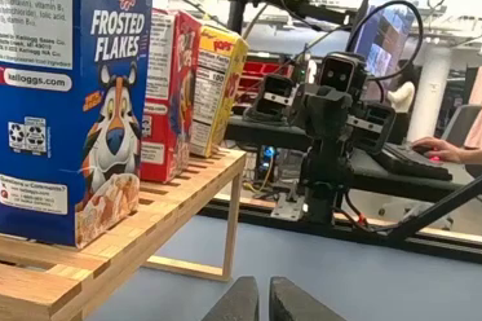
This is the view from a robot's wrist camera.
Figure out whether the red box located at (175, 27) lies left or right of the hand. left
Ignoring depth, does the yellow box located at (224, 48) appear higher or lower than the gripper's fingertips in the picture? higher
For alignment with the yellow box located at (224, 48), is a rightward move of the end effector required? nope
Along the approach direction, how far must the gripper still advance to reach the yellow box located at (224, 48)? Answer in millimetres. 326 millimetres
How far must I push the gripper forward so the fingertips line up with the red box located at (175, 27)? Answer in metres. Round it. 0.21 metres
